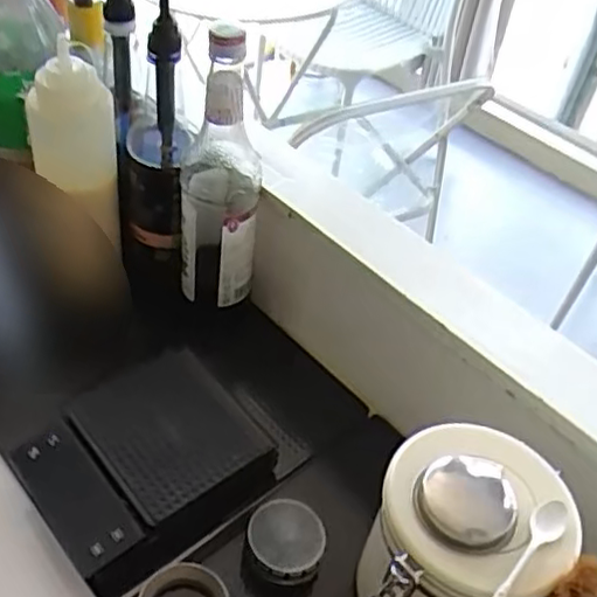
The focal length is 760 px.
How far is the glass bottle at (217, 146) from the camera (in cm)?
70.8
